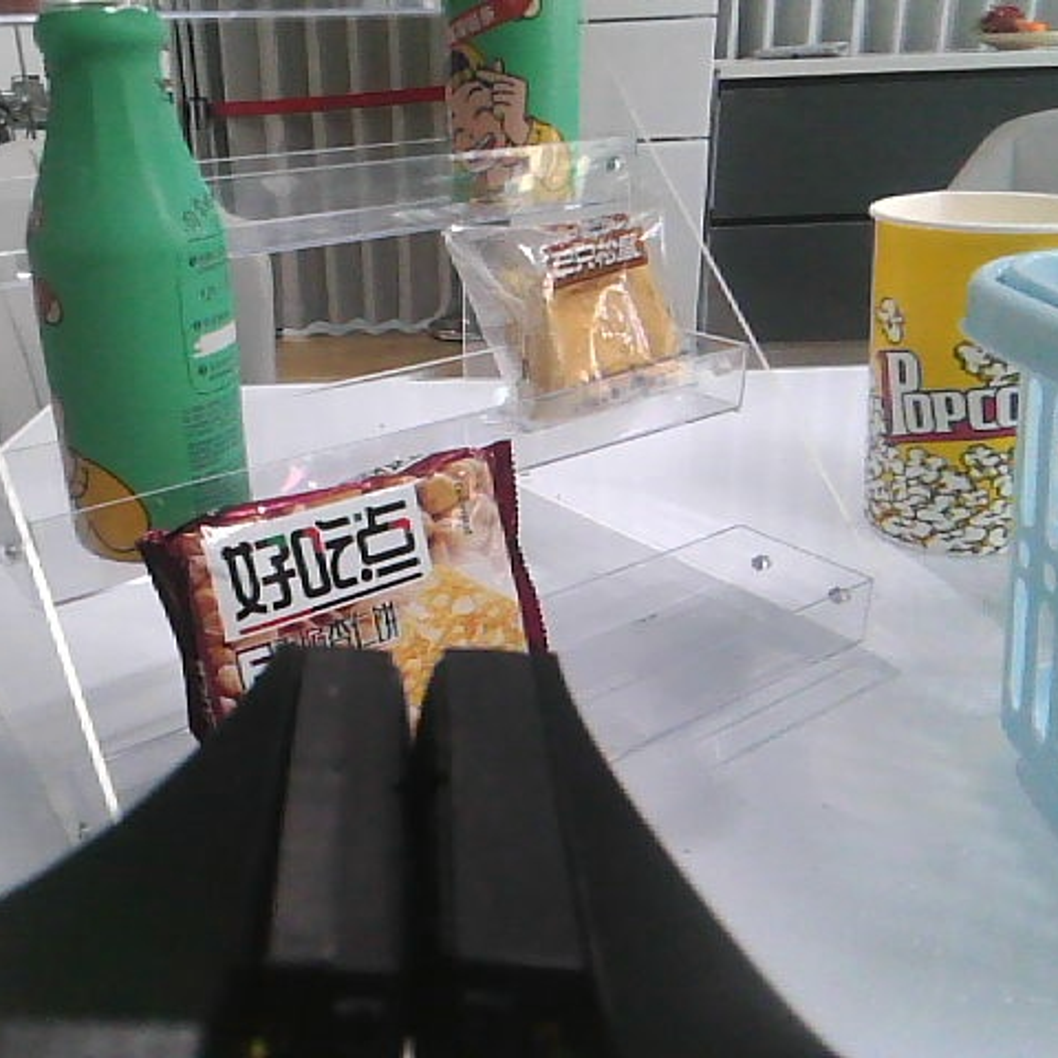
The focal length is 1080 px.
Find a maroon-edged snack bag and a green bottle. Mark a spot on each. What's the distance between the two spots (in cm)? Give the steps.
Maroon-edged snack bag: at (351, 587), depth ≈ 36.6 cm
Green bottle: at (131, 287), depth ≈ 34.9 cm
Offset in the image plane ≈ 12.1 cm
Depth offset = 36.6 − 34.9 = 1.7 cm
Total distance = √(offset in the image plane² + depth offset²) = √(12.1² + 1.7²) = 12.2 cm
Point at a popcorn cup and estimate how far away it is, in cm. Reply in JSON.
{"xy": [957, 364], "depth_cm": 53.9}
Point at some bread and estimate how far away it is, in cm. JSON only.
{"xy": [583, 309], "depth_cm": 47.9}
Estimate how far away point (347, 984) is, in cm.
7.2
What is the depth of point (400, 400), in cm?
89.5
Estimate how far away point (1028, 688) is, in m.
0.392
